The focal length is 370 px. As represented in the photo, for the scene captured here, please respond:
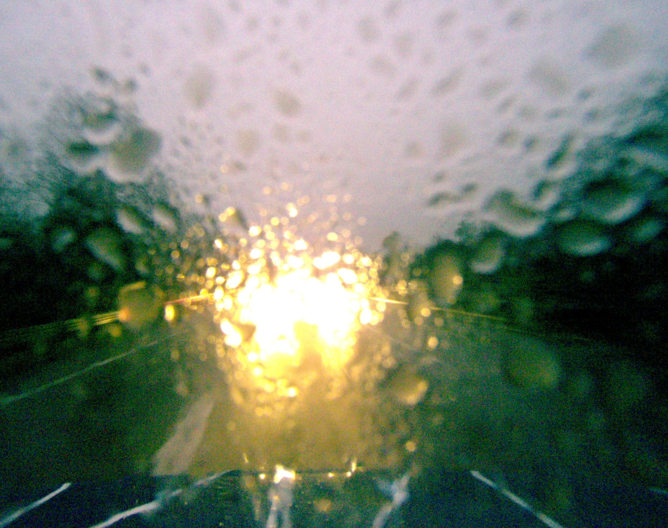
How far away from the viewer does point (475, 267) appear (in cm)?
1378

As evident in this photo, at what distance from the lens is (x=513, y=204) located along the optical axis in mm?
13230

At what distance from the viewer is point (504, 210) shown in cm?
1331

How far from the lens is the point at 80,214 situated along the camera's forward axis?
2427cm

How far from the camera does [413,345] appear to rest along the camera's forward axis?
29.6 feet

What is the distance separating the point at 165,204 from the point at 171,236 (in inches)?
227

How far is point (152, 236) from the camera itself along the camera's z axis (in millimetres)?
63182

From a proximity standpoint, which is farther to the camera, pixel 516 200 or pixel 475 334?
pixel 516 200

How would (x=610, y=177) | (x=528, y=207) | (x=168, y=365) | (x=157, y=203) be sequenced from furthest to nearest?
1. (x=157, y=203)
2. (x=610, y=177)
3. (x=528, y=207)
4. (x=168, y=365)

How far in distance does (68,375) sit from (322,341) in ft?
19.5

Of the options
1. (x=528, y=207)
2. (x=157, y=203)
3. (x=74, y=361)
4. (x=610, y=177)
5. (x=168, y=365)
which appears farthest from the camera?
(x=157, y=203)

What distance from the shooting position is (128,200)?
2522cm

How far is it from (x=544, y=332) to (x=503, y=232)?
12.9 feet

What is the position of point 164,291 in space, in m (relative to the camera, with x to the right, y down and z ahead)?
(-17.38, 2.76, 35.43)

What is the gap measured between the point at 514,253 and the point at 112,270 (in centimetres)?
2582

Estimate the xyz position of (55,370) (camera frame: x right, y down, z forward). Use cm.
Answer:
(-572, 218, 676)

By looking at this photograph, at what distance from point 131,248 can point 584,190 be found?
126 ft

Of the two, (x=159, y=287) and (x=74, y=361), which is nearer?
(x=74, y=361)

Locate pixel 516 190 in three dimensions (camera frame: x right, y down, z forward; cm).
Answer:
(592, -238, 1328)

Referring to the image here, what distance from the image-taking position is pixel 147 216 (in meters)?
60.6

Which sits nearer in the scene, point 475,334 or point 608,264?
point 475,334

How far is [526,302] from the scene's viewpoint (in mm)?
13040

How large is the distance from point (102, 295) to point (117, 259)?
113 inches
